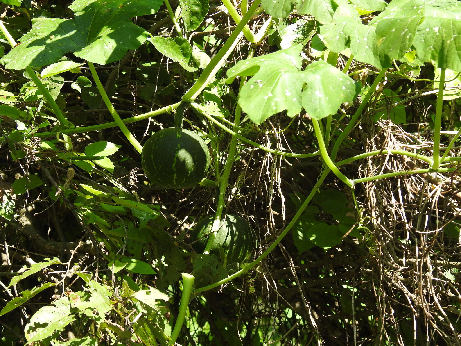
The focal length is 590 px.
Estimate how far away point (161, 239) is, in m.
1.38
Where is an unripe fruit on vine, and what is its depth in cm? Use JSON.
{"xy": [175, 158], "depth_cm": 127.0}
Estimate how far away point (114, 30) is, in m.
1.25
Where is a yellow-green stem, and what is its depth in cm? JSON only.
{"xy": [438, 121], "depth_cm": 112.7}
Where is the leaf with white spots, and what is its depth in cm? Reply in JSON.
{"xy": [290, 86], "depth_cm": 101.9}
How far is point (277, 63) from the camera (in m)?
1.06
